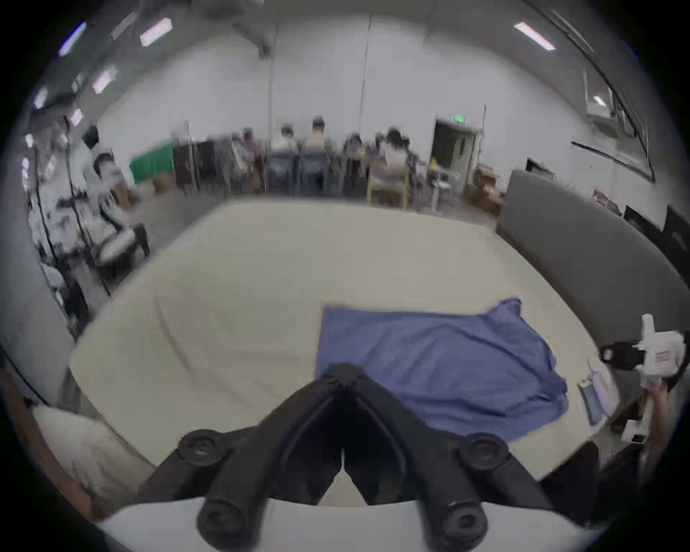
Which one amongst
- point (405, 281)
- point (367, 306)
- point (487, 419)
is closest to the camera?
point (487, 419)

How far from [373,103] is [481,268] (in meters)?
5.786

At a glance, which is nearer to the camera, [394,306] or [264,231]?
[394,306]

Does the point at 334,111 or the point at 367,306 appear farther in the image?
the point at 334,111

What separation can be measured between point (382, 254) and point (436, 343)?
482 mm

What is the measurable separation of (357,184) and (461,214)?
2.726 m

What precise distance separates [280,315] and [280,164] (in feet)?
10.412

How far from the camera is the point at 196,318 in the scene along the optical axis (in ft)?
1.595

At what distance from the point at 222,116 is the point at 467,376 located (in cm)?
776.2

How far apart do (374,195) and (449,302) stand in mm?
2506

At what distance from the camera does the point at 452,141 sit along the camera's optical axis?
16.764ft

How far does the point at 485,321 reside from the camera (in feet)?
1.824

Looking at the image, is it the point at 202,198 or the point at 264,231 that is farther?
the point at 202,198

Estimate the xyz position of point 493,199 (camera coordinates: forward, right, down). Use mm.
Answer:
(4240, 3923, -2062)

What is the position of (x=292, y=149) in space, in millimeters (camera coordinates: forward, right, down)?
(2890, -869, -2113)

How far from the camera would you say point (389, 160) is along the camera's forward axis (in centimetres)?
250.1

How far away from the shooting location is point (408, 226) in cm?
126.5

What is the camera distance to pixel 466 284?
2.413ft

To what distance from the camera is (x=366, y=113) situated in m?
4.407

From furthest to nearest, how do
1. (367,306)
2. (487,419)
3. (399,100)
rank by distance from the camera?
(399,100) > (367,306) > (487,419)

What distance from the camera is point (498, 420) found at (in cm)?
29.4

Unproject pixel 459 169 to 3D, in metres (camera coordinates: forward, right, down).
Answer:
(5.482, 3.756, -3.559)

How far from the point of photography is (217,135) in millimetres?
4666
